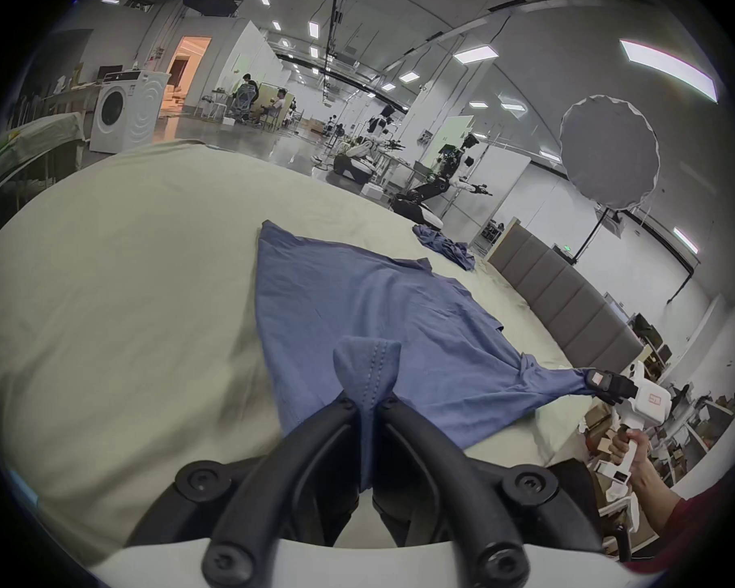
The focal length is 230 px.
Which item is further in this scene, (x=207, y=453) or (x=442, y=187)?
(x=442, y=187)

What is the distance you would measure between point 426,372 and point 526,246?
1356 mm

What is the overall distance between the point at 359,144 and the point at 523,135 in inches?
293.21

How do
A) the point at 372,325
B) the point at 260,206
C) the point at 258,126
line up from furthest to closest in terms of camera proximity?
1. the point at 258,126
2. the point at 260,206
3. the point at 372,325

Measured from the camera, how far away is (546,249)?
1071mm

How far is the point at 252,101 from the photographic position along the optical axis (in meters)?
4.172

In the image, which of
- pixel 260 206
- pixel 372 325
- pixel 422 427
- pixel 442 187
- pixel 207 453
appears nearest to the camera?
pixel 422 427

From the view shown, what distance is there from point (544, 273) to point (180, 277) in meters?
1.511

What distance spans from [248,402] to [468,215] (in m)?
3.578

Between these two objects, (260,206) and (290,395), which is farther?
(260,206)

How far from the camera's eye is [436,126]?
492.5 cm

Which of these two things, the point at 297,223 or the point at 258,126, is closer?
the point at 297,223

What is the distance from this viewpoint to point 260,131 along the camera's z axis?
4382mm

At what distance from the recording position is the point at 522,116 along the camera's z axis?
5318 millimetres

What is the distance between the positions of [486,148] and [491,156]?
0.823 feet

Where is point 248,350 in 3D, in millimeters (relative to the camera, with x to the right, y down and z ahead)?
(-125, 60, 218)

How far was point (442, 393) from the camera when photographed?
26.5 centimetres

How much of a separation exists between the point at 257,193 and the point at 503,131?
1044.7 cm

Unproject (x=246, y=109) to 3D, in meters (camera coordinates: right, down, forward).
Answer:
(-3.168, -4.781, 4.137)

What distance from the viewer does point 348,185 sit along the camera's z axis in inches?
134.10

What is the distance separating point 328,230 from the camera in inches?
21.47

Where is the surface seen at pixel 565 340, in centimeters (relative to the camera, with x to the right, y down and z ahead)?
(102.3, 24.5, 88.6)

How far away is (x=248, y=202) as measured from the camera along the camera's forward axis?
18.33 inches
